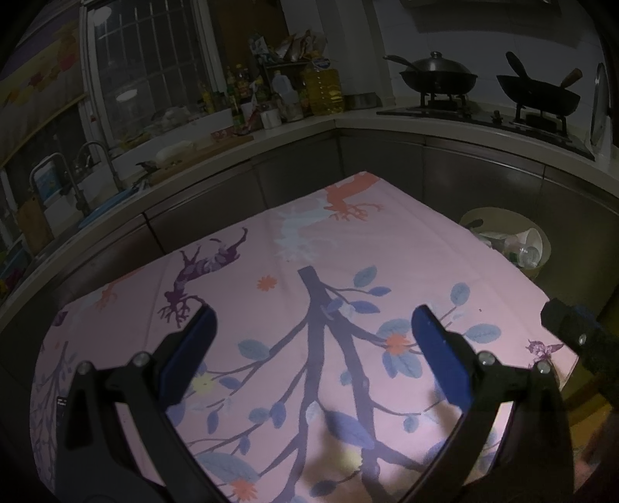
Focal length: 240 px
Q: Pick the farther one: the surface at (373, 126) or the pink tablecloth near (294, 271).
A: The surface at (373, 126)
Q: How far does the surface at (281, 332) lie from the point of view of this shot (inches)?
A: 10.6 inches
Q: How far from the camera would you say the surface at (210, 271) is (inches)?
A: 15.4 inches
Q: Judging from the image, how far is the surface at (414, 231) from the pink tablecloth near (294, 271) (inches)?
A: 8.0 inches
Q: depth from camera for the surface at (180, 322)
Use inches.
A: 12.0 inches
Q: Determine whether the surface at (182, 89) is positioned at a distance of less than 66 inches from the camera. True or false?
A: True
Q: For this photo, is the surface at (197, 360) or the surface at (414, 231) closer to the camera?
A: The surface at (197, 360)
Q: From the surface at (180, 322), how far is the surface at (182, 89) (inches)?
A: 50.3 inches
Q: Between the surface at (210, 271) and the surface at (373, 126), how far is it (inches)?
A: 26.0 inches
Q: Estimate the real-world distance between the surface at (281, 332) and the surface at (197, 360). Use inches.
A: 7.5 inches
